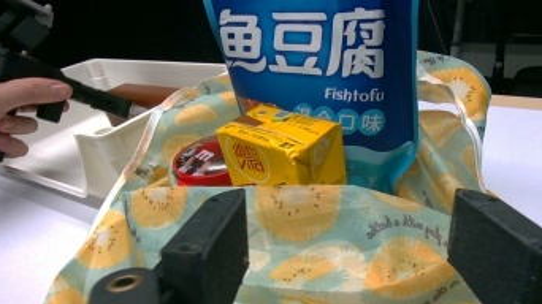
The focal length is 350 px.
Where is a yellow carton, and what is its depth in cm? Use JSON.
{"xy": [281, 146], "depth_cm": 17.6}
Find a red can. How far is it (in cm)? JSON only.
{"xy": [200, 165], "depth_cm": 23.5}
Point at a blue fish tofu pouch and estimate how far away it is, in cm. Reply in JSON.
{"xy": [317, 72], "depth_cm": 20.8}
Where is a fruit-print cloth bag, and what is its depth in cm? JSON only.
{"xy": [325, 262], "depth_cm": 15.9}
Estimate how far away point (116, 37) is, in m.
1.376
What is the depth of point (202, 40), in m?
1.543
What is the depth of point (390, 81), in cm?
19.3
